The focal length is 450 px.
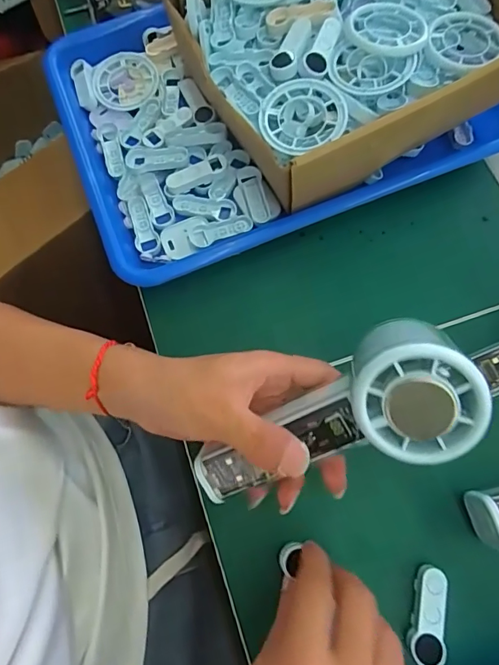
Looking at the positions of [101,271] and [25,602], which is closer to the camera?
[25,602]

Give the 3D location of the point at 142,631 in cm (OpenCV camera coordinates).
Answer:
(-7.9, 21.6, 34.3)

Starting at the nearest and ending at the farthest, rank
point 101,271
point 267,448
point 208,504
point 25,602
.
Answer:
point 267,448
point 25,602
point 208,504
point 101,271

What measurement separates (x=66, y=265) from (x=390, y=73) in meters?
0.440

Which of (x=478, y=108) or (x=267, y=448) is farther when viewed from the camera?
(x=478, y=108)

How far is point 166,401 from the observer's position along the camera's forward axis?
25.0 cm

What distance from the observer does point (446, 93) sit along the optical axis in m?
0.273

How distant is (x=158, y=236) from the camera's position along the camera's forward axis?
1.125ft

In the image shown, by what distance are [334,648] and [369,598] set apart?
28mm

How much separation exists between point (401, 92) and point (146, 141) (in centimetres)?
19.8

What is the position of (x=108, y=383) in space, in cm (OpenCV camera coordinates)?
(-8.4, 2.9, 26.6)

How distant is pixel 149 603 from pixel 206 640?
0.083 m

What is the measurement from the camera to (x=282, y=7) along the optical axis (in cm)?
31.4

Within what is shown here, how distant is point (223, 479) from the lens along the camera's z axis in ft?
0.865

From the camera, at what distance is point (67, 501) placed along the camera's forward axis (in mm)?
322

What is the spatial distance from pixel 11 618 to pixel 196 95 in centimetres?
38.7

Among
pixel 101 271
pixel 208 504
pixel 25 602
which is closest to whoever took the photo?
pixel 25 602

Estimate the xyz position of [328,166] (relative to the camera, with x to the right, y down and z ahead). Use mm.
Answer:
(51, -110, 293)

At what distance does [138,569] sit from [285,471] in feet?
0.645

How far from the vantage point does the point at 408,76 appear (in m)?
0.289

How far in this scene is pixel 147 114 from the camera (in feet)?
1.205

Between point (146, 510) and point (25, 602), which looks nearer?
point (25, 602)

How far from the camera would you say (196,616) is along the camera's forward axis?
38.7cm
